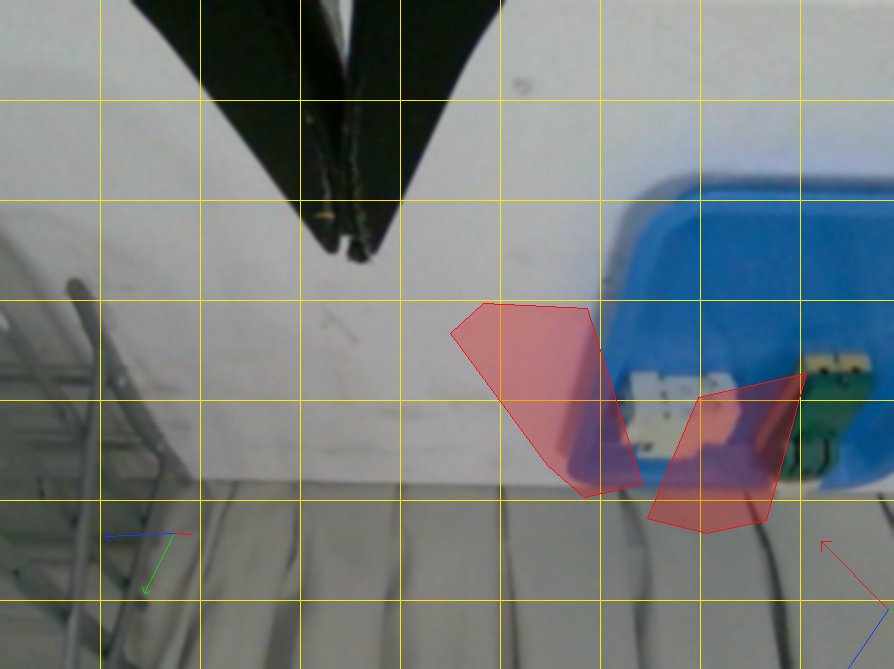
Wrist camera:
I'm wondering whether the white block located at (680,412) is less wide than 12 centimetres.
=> Yes.
